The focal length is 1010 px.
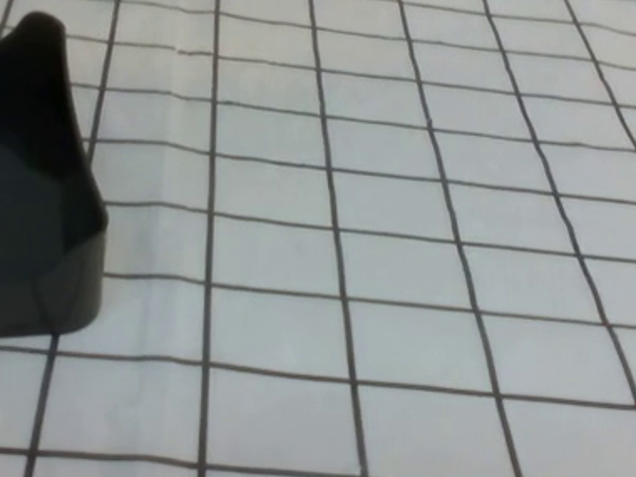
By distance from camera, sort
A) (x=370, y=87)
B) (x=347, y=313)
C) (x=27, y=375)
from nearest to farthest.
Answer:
1. (x=27, y=375)
2. (x=347, y=313)
3. (x=370, y=87)

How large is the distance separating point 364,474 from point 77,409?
0.089 m

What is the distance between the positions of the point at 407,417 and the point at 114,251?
0.120 meters

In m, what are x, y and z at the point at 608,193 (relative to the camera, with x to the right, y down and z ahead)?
(0.124, -0.019, 0.448)

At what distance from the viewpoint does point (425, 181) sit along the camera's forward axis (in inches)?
16.92

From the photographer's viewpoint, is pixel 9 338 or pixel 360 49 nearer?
pixel 9 338

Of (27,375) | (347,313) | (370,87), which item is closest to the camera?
(27,375)

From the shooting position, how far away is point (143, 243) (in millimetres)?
367

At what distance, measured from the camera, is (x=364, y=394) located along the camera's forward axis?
1.084ft

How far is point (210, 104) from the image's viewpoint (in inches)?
17.56

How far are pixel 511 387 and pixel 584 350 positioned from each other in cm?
3.8

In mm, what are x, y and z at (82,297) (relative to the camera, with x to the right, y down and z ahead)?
(-75, 19, 320)

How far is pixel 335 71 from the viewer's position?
1.595 feet

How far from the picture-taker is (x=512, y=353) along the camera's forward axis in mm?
358

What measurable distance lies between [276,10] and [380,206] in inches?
6.13

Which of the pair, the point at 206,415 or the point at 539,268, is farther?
the point at 539,268

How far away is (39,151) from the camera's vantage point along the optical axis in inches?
15.49

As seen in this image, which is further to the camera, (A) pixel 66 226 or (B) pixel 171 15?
(B) pixel 171 15

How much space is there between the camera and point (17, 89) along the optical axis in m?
0.400

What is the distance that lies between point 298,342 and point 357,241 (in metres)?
0.062

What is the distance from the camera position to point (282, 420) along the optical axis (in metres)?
0.315

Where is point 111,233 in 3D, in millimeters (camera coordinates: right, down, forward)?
(-76, -2, 369)
